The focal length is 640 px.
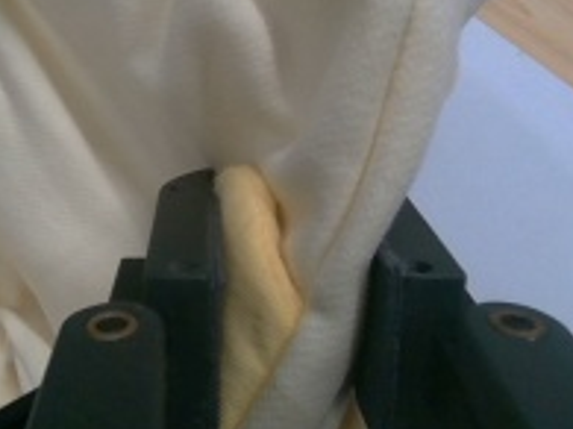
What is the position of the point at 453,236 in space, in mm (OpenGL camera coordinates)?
(55, -7, -219)

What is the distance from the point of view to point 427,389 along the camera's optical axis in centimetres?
7.9

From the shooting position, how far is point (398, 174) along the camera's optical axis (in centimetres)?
7.8

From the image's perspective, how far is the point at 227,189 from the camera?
90 mm

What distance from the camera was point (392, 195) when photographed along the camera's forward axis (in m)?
0.079

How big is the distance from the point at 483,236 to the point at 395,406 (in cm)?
15.1

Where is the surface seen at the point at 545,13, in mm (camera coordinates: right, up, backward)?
(127, 100, -326)

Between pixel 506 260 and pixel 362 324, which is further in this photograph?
pixel 506 260

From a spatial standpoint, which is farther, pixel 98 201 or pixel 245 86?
pixel 98 201

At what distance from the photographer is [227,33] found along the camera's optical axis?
8.4 cm

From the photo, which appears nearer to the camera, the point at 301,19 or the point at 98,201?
the point at 301,19

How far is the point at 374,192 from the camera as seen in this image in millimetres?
78

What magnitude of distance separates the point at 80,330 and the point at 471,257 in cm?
17.1

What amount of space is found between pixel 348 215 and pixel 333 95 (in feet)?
0.048

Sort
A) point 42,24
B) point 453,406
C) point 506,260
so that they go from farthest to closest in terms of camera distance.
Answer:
point 506,260
point 42,24
point 453,406

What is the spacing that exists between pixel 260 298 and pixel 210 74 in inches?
1.24

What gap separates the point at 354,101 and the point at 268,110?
0.049ft

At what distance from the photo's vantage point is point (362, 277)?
0.270 feet

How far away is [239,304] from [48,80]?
0.166 feet

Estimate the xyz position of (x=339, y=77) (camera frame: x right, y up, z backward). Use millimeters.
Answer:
(6, 16, -76)

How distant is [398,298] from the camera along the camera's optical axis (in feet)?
0.251

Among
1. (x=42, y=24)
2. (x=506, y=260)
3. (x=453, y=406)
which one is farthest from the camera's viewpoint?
(x=506, y=260)

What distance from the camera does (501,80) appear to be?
0.866 ft
